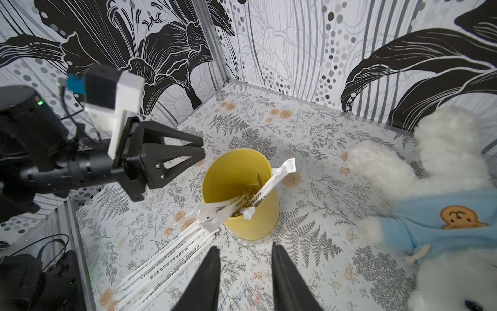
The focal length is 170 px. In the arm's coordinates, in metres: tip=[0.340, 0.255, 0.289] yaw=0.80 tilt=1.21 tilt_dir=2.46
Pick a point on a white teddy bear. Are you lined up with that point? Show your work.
White teddy bear: pixel (444, 215)
Going straight down, the gripper lands at: (285, 302)
Error right in the image: about 0.227 m
Error up in the image: about 0.076 m
Image right, in the arm's axes = (cos(yaw), sin(yaw)) = (cos(0.80), sin(0.80)) = (0.697, 0.717)
Image up, in the arm's axes = (-sin(yaw), cos(yaw)) = (-0.717, 0.697)
Move = error right * image right + error up * image up = 0.227 * (0.697, 0.717) + 0.076 * (-0.717, 0.697) = (0.104, 0.216) m
Target = tip + move = (0.340, 0.255) + (0.104, 0.216) = (0.444, 0.471) m
Distance to move = sqrt(0.104^2 + 0.216^2) = 0.240 m
Lined up (within 0.02 m)? 0.240 >= 0.02, so no
